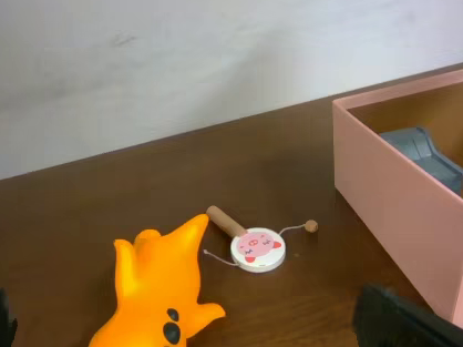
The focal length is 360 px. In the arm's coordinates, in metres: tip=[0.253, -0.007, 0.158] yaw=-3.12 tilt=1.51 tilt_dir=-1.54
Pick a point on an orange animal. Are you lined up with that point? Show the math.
Orange animal: at (137, 344)
Going straight down, the gripper lands: below the picture
Error right in the picture ≈ -0.054 m
Error up in the picture ≈ 0.069 m
Picture right, in the arm's axes = (cos(yaw), sin(yaw)) = (cos(-3.12), sin(-3.12)) = (-1.000, -0.022)
Picture up, in the arm's axes = (-sin(yaw), cos(yaw)) = (0.022, -1.000)
Move = error right * picture right + error up * picture up = -0.054 * (-1.000, -0.022) + 0.069 * (0.022, -1.000) = (0.056, -0.068) m
Goal = tip + move = (0.253, -0.007) + (0.056, -0.068) = (0.309, -0.075) m
Length of the move = sqrt(0.056^2 + (-0.068)^2) = 0.088 m
Lined up (within 0.02 m)? 0.088 >= 0.02, so no
